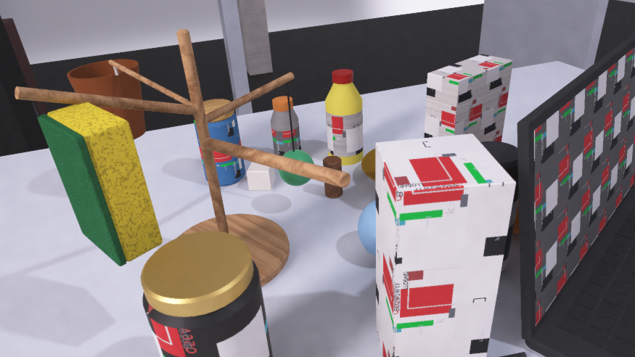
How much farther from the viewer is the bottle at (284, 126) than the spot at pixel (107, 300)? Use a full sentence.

Behind the spot at pixel (107, 300), at a greater camera distance, sits the bottle at (284, 126), by 19.7 centimetres.

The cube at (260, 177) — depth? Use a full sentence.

The distance from the camera to the cube at (260, 177) is 65.0 centimetres.

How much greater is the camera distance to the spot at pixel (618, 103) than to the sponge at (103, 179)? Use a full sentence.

In this image, the spot at pixel (618, 103) is behind the sponge at (103, 179) by roughly 15.0 centimetres.

